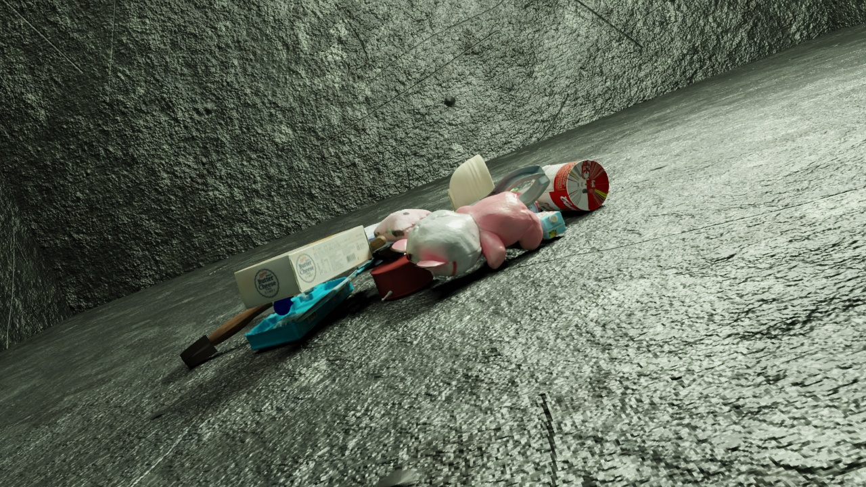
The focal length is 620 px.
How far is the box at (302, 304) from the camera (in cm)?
101.5
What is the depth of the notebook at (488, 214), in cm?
127.4
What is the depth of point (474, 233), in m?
0.89
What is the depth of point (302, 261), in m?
0.91
